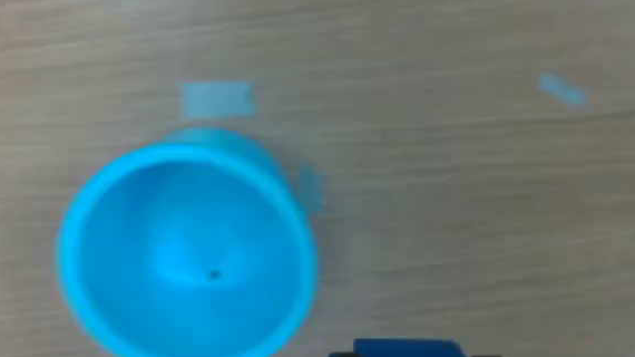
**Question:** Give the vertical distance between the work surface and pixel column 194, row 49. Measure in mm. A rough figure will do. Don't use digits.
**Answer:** Zero millimetres.

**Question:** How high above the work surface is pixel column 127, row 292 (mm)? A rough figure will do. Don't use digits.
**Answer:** Forty-five millimetres.

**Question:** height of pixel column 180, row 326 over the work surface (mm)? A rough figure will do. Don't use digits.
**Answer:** Forty-seven millimetres.

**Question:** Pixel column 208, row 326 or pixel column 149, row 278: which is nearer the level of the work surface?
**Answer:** Pixel column 149, row 278.

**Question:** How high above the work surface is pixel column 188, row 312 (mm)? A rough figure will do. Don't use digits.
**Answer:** Thirty-two millimetres.

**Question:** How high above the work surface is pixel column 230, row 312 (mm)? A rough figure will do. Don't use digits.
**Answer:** Thirty-four millimetres.

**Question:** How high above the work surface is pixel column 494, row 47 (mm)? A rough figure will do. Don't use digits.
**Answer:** Zero millimetres.

